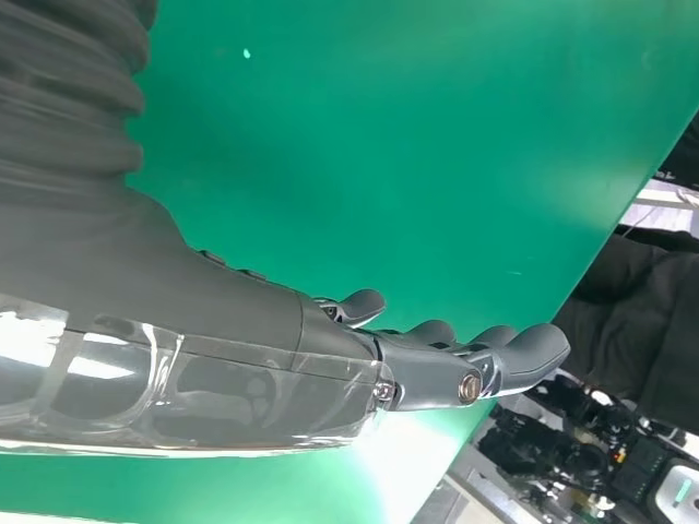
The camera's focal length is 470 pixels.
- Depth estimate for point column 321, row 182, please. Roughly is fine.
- 34 cm
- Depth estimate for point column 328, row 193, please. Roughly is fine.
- 35 cm
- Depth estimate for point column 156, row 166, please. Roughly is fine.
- 26 cm
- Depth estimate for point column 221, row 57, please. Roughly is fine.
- 26 cm
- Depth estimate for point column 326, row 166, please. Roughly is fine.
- 34 cm
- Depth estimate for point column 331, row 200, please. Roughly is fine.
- 35 cm
